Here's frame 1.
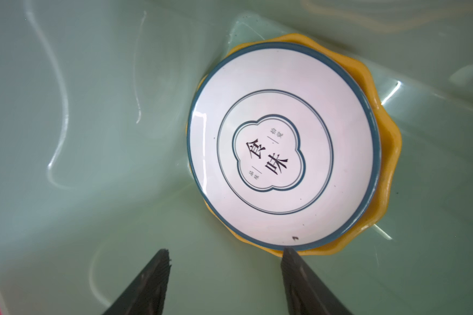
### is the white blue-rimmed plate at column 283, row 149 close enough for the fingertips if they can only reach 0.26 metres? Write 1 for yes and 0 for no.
1

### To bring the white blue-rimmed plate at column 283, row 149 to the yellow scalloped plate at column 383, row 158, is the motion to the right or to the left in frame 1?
right

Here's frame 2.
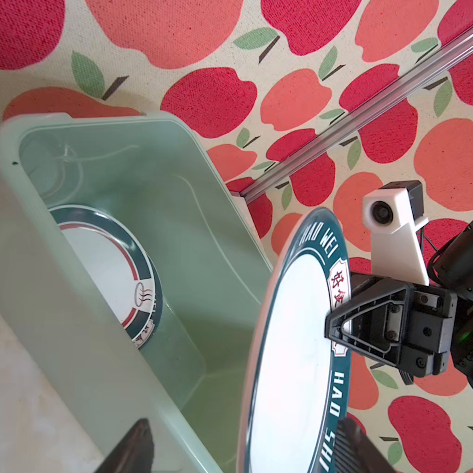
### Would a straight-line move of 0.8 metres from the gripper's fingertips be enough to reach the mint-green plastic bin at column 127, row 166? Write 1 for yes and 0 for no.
1

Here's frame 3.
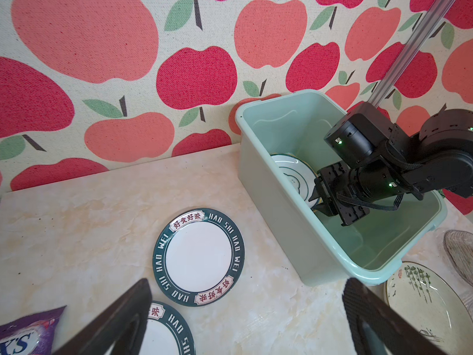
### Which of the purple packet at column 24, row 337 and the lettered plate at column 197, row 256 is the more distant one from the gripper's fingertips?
the purple packet

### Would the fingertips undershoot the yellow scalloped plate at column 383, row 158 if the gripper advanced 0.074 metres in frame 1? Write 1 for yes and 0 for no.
0

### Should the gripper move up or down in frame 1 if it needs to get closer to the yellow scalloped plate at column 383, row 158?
up

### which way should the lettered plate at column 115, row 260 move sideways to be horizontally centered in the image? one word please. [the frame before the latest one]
right

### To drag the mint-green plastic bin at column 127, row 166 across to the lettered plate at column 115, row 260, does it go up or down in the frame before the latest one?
down

